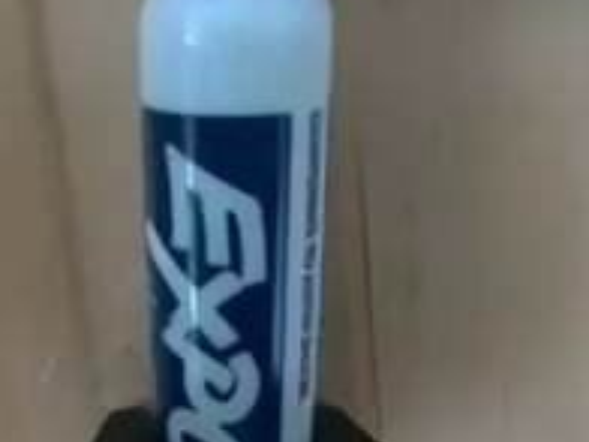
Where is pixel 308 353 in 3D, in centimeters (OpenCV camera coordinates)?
(0.1, 1.1, 8.5)

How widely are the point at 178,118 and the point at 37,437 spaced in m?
0.043

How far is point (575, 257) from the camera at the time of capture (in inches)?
3.71

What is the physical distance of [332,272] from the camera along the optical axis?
0.094 m

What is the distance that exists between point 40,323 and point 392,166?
0.123ft

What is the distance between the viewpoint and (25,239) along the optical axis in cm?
9.2

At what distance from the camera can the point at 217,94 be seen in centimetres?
7.5

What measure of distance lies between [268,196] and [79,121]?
0.071ft

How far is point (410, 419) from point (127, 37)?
47 millimetres

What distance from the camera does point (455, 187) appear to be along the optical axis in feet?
0.301

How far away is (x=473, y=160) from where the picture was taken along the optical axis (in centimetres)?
9.1

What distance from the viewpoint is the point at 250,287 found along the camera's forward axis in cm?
8.0

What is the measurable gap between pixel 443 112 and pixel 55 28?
0.035m

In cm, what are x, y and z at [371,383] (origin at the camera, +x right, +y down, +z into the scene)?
(0.7, 1.6, 9.8)

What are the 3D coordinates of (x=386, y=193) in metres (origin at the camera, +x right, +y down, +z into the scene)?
(0.008, -0.002, 0.092)

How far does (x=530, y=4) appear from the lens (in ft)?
0.283

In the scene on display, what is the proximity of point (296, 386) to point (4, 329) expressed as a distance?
32mm

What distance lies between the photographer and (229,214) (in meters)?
0.078
